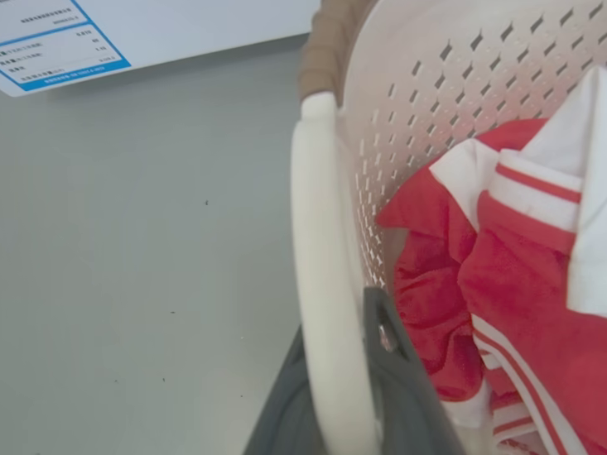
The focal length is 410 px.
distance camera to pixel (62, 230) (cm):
28
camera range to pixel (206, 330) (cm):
25
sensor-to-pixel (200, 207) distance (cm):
27
